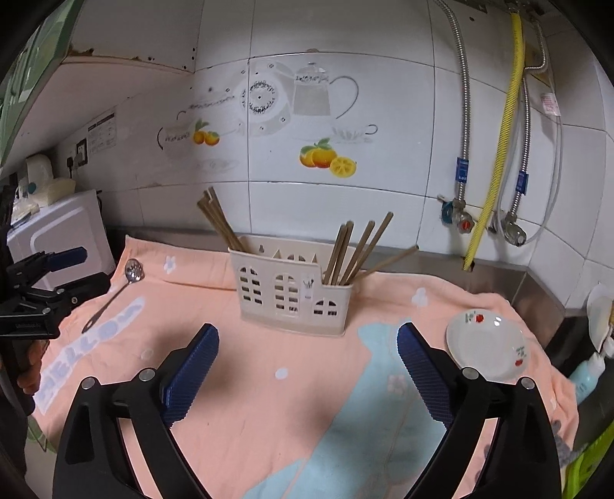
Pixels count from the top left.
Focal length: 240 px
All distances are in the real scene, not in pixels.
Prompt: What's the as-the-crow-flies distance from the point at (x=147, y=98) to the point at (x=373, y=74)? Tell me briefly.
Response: Straight line: 48.4 centimeters.

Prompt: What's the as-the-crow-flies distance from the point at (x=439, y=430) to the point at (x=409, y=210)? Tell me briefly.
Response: Straight line: 36.2 centimeters.

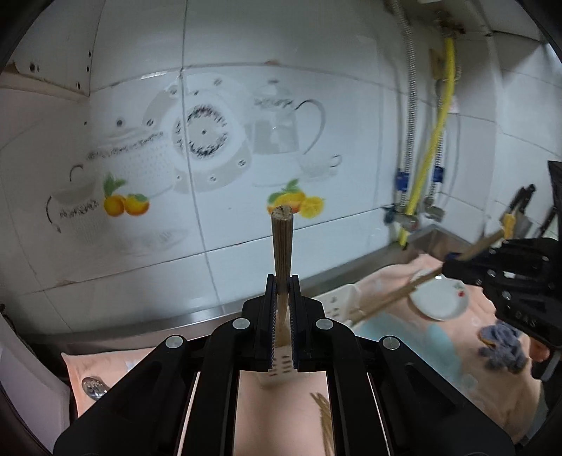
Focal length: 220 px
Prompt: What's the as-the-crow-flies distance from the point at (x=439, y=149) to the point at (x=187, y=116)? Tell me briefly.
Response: Straight line: 51.2 centimeters.

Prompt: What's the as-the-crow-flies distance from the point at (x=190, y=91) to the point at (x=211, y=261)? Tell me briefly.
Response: Straight line: 23.3 centimeters.

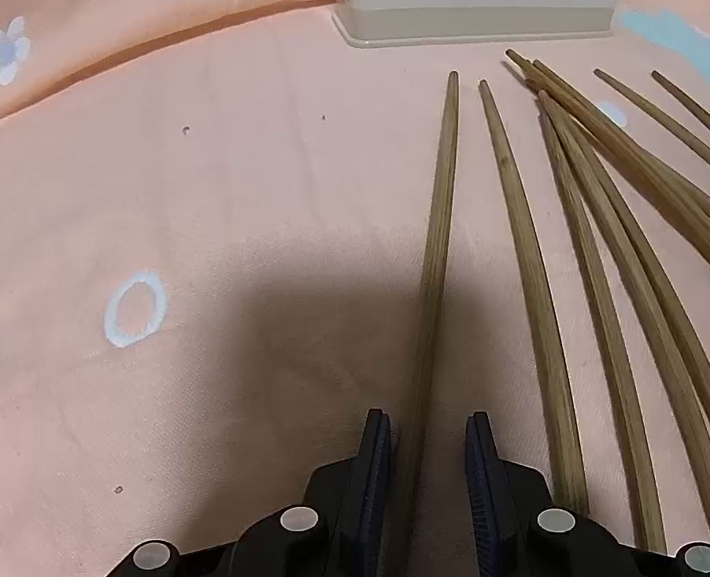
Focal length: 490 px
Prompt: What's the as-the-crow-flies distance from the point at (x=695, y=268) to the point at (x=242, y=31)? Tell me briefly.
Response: Straight line: 28.2 centimeters.

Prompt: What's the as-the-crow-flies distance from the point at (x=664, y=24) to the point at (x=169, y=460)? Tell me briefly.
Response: Straight line: 44.5 centimeters.

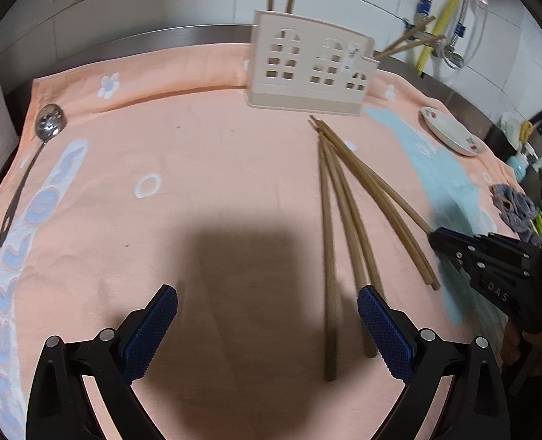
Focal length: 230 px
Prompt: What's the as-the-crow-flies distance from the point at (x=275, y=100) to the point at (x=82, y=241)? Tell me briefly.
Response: Straight line: 28.4 centimeters.

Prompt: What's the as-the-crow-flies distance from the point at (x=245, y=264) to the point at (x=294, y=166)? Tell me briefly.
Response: Straight line: 11.4 centimeters.

